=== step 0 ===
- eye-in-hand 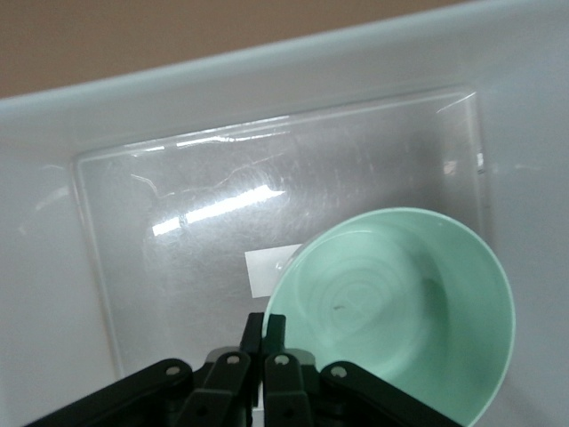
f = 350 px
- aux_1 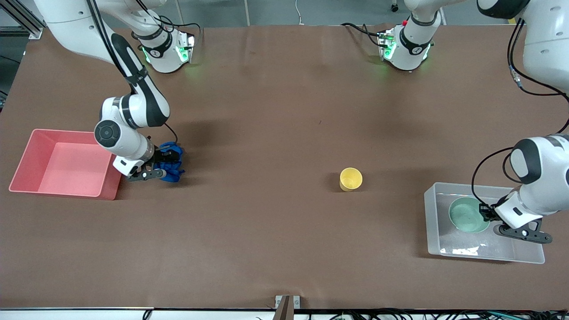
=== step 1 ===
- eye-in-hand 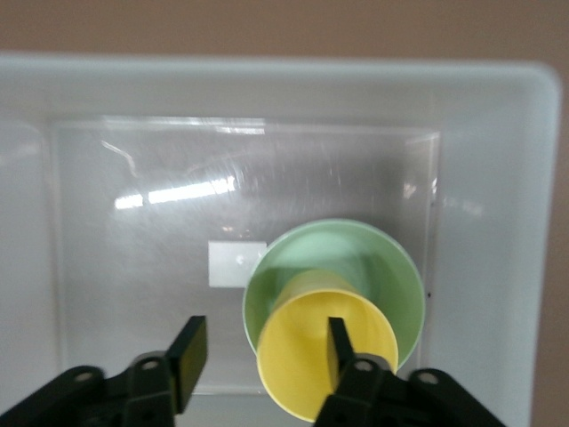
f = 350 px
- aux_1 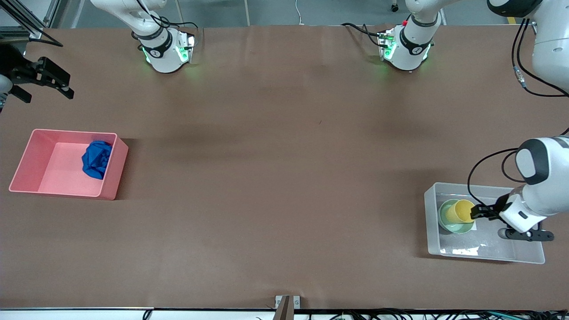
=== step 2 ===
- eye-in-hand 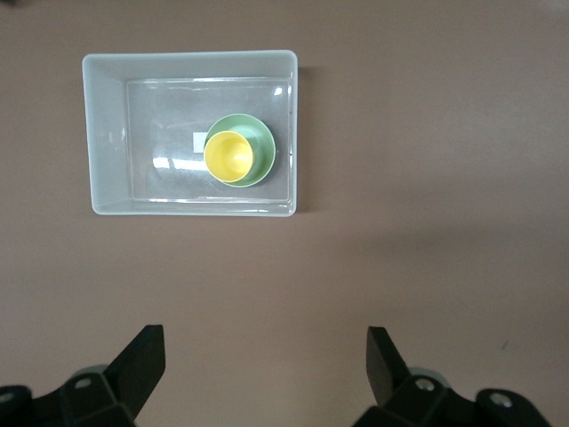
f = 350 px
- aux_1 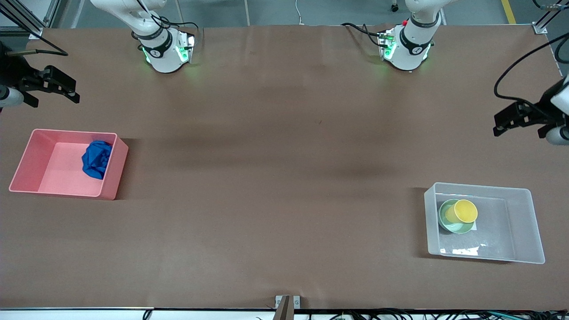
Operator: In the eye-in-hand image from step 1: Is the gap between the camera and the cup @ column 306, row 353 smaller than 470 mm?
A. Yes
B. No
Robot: A
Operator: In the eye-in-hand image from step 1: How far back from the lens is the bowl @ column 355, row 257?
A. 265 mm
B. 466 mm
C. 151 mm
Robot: A
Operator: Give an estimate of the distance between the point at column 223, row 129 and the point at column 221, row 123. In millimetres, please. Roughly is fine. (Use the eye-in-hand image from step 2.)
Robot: 10 mm
